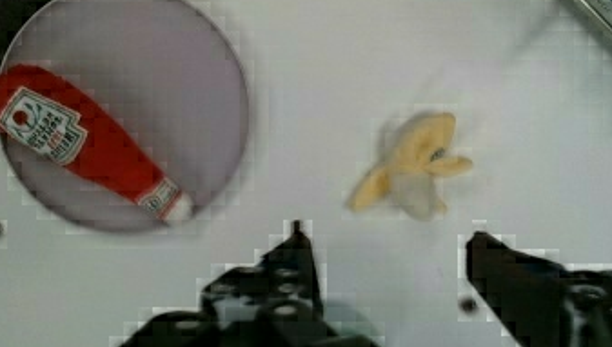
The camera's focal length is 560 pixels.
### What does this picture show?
It shows a white surface with a ketchup bottle on a round plate and a partly peeled toy banana, seen from above a black gripper.

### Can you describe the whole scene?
A camera looks down at a white surface, with the black fingers of a gripper along the bottom edge. On the left, a red ketchup bottle lies on a round greyish-purple plate, and to the right of it is a yellow and white item that looks like a partly peeled toy banana. Part of a metallic object shows in the top right corner.

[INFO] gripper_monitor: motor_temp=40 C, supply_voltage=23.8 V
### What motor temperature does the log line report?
The log line reports a motor temperature of 40 C.

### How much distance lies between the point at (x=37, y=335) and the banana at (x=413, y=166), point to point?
41.0 centimeters

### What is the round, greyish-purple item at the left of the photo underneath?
It is underneath a red ketchup bottle.

